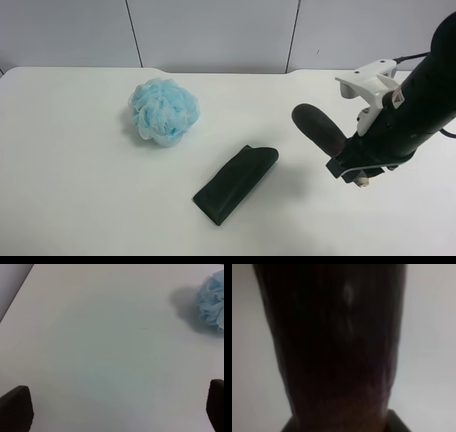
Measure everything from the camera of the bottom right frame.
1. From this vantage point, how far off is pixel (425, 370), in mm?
233
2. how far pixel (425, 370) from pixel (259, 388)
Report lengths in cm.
12.8
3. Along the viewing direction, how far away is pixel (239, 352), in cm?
22.6
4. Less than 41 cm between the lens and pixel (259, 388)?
yep
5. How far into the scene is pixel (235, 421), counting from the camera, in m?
0.237
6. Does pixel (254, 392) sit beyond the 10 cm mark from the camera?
yep
